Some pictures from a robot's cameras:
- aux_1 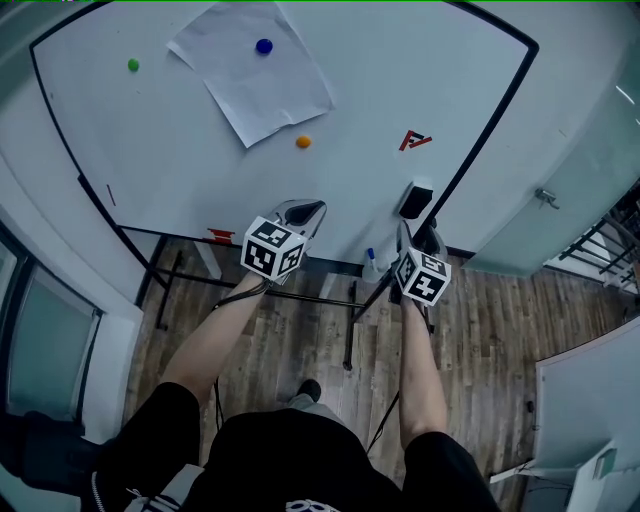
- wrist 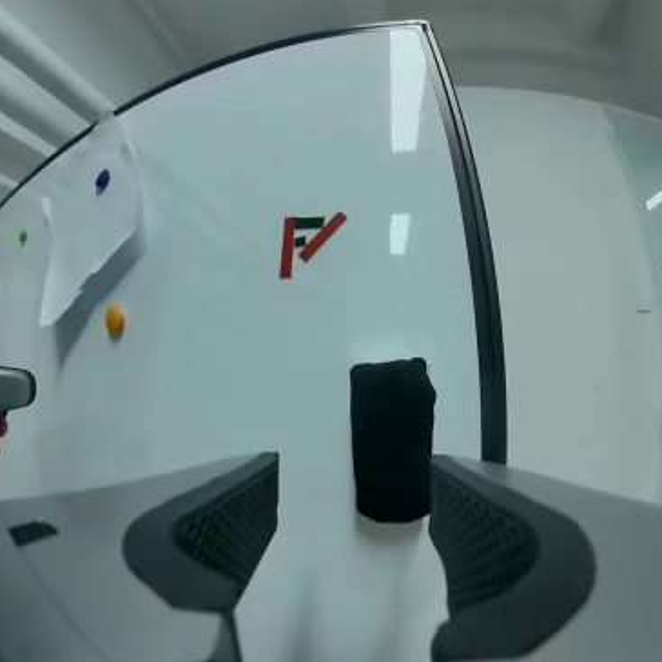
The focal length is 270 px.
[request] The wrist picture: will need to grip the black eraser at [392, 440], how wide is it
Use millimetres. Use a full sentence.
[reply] The span of the black eraser at [392, 440] from edge to edge is 58 millimetres.
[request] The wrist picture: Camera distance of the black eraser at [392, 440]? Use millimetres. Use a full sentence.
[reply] The camera's distance to the black eraser at [392, 440] comes out to 183 millimetres.
